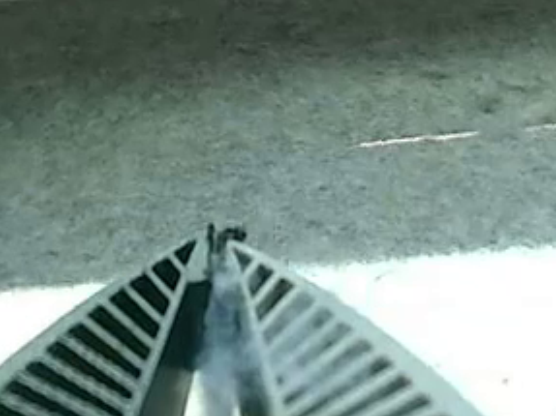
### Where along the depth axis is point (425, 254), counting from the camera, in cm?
30.5

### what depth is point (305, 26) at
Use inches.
15.6

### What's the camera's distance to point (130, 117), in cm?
36.5

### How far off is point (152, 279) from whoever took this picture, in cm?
12.7

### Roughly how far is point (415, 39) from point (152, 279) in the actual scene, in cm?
28.0

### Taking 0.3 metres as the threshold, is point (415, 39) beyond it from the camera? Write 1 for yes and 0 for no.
1

